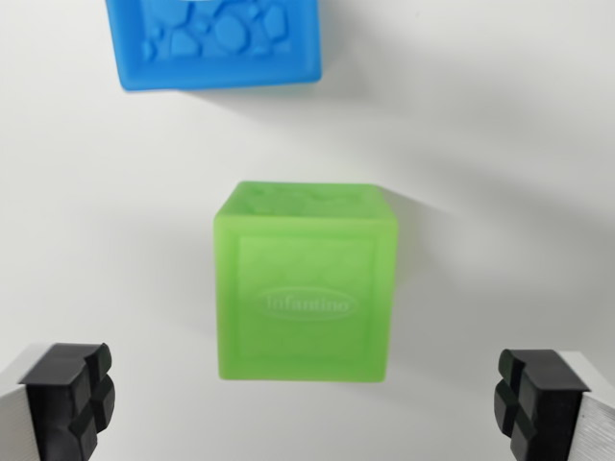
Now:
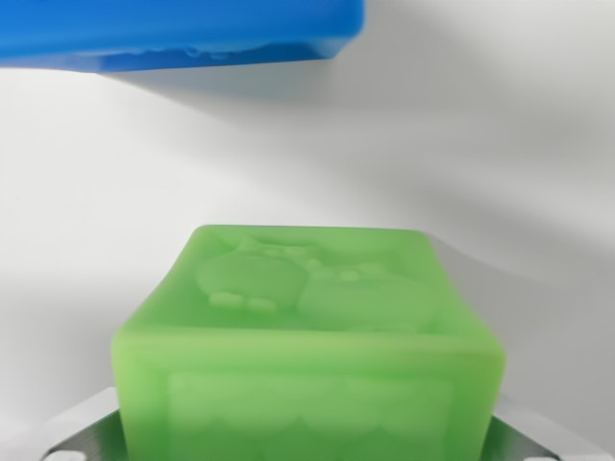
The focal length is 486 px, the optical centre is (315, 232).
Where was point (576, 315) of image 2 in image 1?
[468, 237]
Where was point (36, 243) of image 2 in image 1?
[136, 193]
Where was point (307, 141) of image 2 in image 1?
[301, 129]
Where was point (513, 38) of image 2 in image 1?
[420, 68]
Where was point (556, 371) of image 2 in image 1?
[458, 273]
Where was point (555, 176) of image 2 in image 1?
[450, 149]
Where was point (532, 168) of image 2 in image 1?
[436, 145]
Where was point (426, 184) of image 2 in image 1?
[372, 155]
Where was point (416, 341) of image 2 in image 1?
[352, 222]
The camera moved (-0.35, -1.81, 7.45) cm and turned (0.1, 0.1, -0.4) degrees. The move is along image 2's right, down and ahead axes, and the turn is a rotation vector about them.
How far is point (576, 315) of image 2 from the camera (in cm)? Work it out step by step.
In image 1: (468, 237)
Lens distortion: small
Corrected for the turn = (468, 237) rotated by (-0.1, -0.1, 0.4) degrees = (467, 239)
Disparity in x = 467 - 576 = -109 px
Pixels from centre = 467 - 315 = 152 px
Depth = (focal length * move right - pixels from centre * move ahead) / disparity = (486 * (-0.35) - 152 * 7.45) / (-109) = (-170.1 - 1132.4) / (-109) = -1302.5 / (-109) = 11.9 cm
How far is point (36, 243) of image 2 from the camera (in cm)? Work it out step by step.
In image 1: (136, 193)
Lens distortion: small
Corrected for the turn = (136, 193) rotated by (-0.1, -0.1, 0.4) degrees = (135, 193)
Disparity in x = 135 - 36 = 99 px
Pixels from centre = 135 - 315 = -180 px
Depth = (focal length * move right - pixels from centre * move ahead) / disparity = (486 * (-0.35) - (-180) * 7.45) / 99 = (-170.1 - (-1341)) / 99 = 1170.9 / 99 = 11.8 cm
